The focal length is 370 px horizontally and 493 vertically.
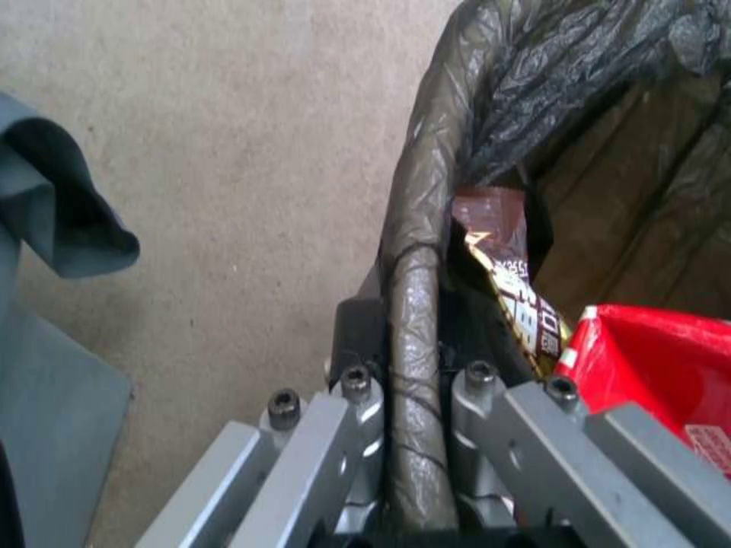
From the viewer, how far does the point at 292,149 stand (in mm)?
474

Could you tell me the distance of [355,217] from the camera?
0.461 metres

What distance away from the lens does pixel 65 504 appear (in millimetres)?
297

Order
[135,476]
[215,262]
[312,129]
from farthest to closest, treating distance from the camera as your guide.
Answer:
[312,129]
[215,262]
[135,476]

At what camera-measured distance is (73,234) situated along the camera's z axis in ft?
0.856

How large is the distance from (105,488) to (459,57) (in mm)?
407

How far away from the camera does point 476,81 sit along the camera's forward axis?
14.5 cm

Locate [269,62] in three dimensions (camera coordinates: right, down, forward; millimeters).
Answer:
(-133, -224, 514)

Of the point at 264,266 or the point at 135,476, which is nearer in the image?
the point at 135,476

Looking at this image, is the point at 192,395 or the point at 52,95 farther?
the point at 52,95

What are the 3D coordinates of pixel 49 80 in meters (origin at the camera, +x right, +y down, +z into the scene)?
(-0.405, -0.190, 0.473)

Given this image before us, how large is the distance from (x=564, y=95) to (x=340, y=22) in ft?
1.466

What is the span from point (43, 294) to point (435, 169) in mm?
457

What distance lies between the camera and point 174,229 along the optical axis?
429mm

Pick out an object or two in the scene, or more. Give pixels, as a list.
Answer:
- brown wrapper (518, 293)

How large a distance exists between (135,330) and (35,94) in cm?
28.4

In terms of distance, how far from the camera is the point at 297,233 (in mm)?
444

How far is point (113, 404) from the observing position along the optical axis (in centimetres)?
35.3
